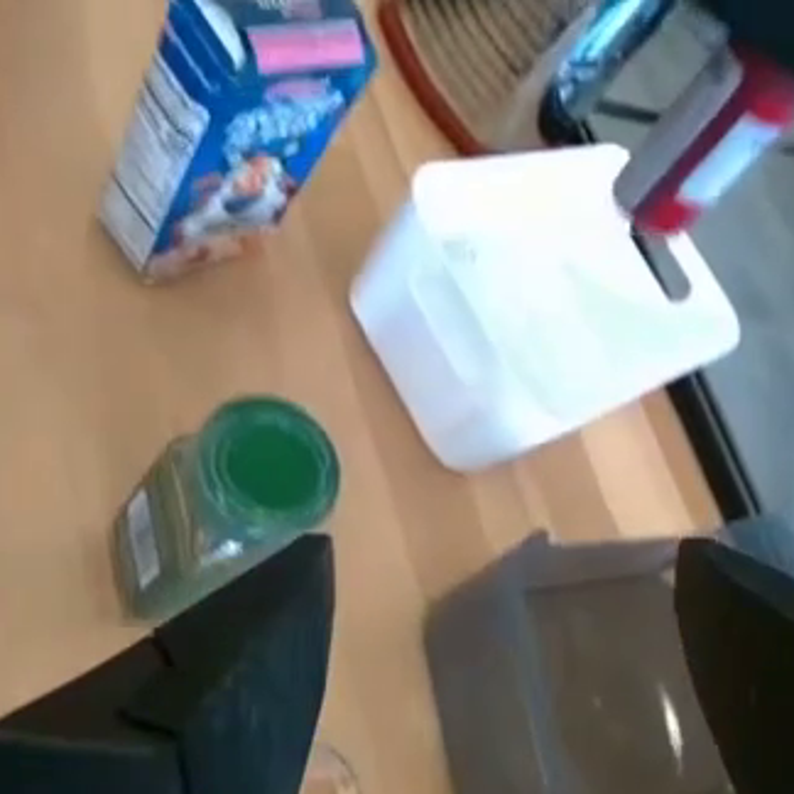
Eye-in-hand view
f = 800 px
the green-capped jar at (221, 501) horizontal offset from tool tip ... 7.1 centimeters left
gripper-frame vertical shift to the brown tub at (604, 675) ... 20.2 centimeters down
the brown tub at (604, 675) horizontal offset from tool tip ... 7.3 centimeters right
axial distance tip to the green-capped jar at (221, 501) ... 10.3 centimeters
sensor-to-brown tub at (604, 675) distance ... 40.7 centimeters
